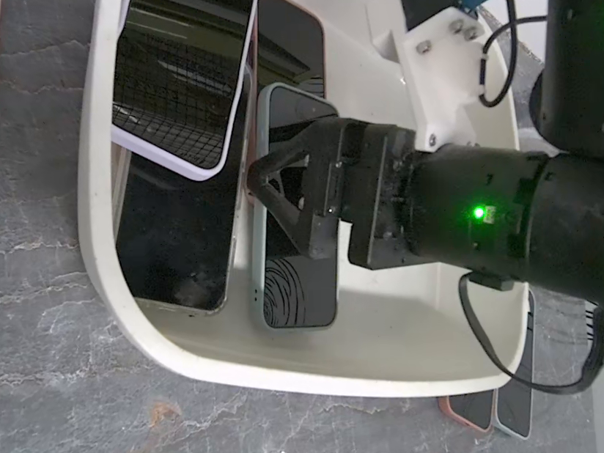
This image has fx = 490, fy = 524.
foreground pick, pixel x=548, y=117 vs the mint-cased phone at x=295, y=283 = Pixel x=548, y=117.
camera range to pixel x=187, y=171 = 253 mm.
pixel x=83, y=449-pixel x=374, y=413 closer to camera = Pixel x=83, y=449.
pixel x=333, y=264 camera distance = 335 mm.
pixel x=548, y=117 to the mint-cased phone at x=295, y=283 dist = 168 mm.
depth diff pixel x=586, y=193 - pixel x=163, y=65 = -48 mm.
